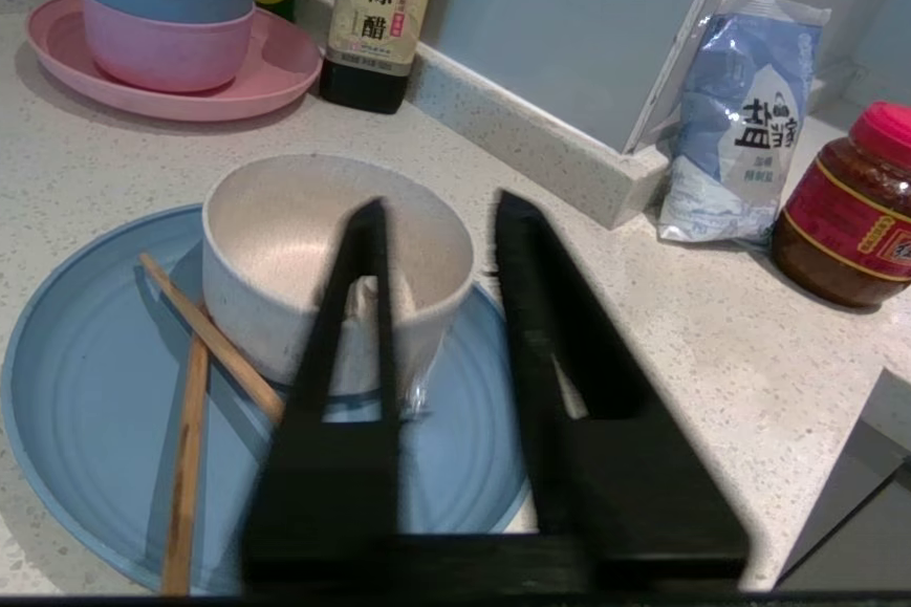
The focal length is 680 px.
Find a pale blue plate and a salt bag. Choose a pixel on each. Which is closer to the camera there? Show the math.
Pale blue plate: at (93, 419), depth ~ 24.3 cm
Salt bag: at (738, 126), depth ~ 42.6 cm
Compare the depths: 24.3 < 42.6
Answer: pale blue plate
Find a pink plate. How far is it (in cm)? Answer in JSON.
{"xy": [261, 77], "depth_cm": 50.9}
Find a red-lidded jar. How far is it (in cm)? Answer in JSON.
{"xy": [880, 203], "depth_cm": 39.1}
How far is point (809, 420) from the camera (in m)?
0.336
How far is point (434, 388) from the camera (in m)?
0.287
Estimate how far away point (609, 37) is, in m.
0.435
